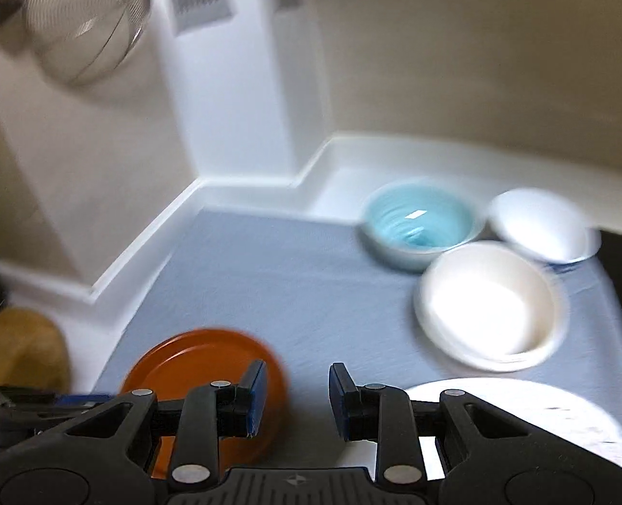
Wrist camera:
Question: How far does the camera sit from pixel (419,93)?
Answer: Roughly 451 millimetres

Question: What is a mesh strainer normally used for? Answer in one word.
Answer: Straining

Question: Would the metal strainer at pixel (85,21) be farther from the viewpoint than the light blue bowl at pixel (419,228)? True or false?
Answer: False

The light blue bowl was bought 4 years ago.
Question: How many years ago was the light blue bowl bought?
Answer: The light blue bowl was bought 4 years ago.

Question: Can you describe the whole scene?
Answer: Bowls and plates sit on a grey-blue mat in the corner of a counter, with beige walls and a white pillar behind. A mesh strainer hangs at the upper left, and a black gripper reaches in from the bottom of the view.

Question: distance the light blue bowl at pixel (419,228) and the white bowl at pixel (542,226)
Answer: Roughly 142 millimetres

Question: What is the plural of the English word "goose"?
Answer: The plural of "goose" is "geese".

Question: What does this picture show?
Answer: A black two-fingered gripper is held over a counter with bowls and plates on a grey-blue mat.

